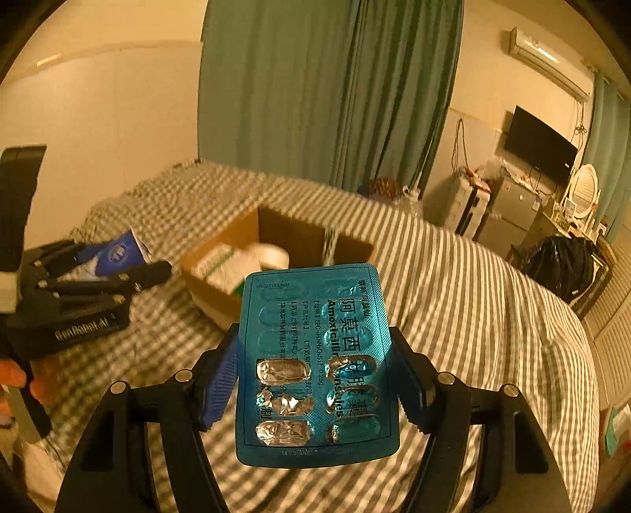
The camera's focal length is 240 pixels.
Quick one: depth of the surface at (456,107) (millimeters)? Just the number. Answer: 1515
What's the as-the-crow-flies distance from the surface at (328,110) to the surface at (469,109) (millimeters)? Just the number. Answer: 1253
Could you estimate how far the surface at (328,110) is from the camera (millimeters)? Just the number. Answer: 1797
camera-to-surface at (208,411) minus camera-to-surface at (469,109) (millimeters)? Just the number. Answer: -1395
